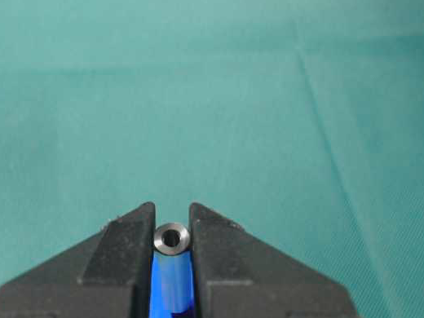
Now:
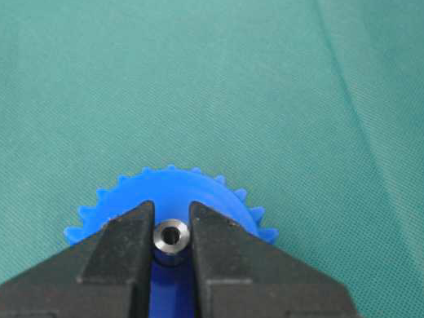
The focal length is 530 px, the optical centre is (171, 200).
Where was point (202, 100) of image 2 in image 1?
[213, 178]
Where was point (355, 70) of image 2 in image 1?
[343, 152]
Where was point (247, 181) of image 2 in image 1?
hidden
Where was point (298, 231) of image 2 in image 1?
hidden
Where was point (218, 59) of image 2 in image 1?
[226, 141]
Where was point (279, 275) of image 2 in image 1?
on the gripper
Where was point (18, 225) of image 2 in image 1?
hidden
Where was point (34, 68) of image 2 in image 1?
[70, 148]
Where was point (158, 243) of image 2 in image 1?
moved
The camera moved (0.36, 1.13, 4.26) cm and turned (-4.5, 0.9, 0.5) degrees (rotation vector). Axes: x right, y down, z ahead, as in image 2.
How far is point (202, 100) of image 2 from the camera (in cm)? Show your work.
Same point in image 1: (213, 178)
Lens distortion: small
Corrected for the turn = (213, 178) rotated by (4.5, -0.9, -0.5) degrees = (204, 136)
Shift in y = 136 - 100 = 36 px
Pixels from centre = 136 - 200 = -64 px
Depth = (focal length * move down - pixels from centre * move ahead) / shift = (530 * 1.13 - (-64) * 4.26) / 36 = (598.9 - (-272.64)) / 36 = 871.54 / 36 = 24.2 cm
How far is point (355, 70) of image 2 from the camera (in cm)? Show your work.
Same point in image 1: (343, 152)
Lens distortion: small
Corrected for the turn = (343, 152) rotated by (4.5, -0.9, -0.5) degrees = (335, 109)
Shift in y = 109 - 70 = 39 px
Pixels from centre = 109 - 200 = -91 px
Depth = (focal length * move down - pixels from centre * move ahead) / shift = (530 * 1.13 - (-91) * 4.26) / 39 = (598.9 - (-387.66)) / 39 = 986.56 / 39 = 25.3 cm
